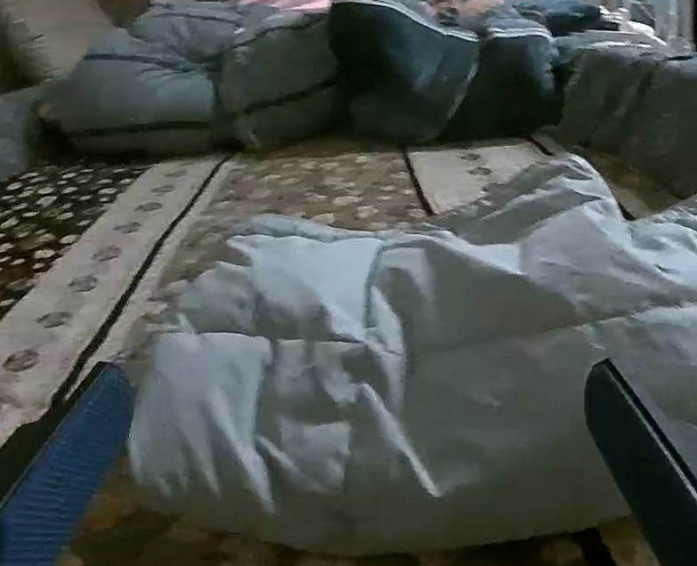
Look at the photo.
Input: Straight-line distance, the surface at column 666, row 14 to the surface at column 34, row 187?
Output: 2.674 metres.
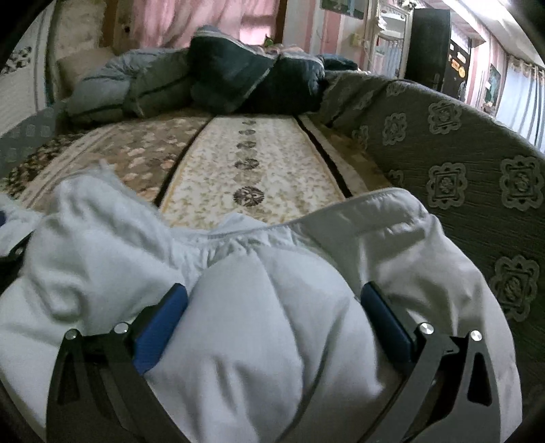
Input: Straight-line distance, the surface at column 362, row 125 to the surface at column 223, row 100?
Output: 0.489 metres.
